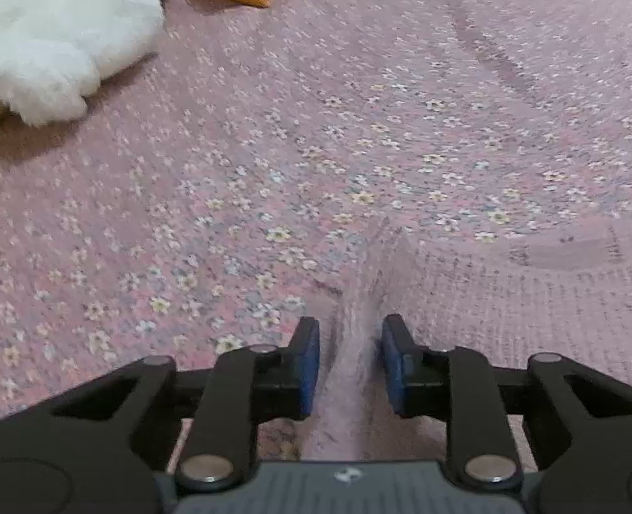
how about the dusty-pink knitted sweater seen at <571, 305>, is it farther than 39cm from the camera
Nope
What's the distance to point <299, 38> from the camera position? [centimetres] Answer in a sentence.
The z-distance from the camera to point <299, 38> is 42.4cm.
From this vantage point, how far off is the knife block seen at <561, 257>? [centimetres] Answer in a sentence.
I can't answer that: there isn't a knife block in the photo.
